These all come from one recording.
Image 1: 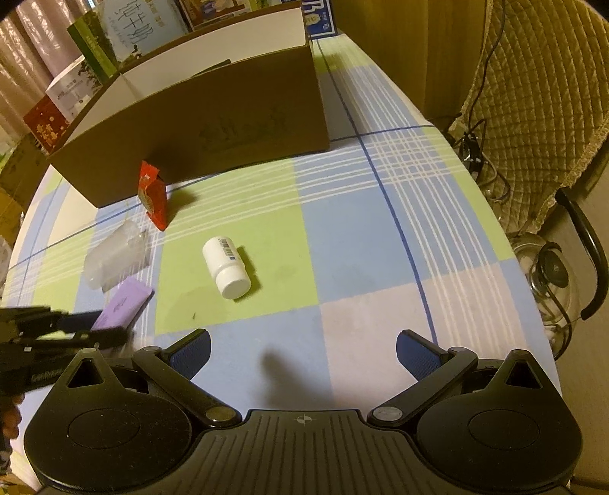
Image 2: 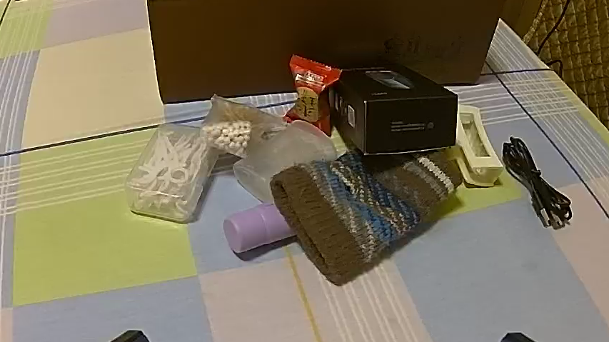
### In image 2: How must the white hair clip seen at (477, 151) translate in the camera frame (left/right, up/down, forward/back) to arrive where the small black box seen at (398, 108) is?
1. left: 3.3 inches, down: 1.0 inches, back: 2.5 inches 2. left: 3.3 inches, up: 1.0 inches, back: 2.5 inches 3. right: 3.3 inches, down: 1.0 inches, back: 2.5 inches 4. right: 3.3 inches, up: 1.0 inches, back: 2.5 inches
2.

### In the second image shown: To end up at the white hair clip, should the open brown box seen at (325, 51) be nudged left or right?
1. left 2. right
2.

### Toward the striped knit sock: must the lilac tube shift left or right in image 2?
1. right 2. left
1.

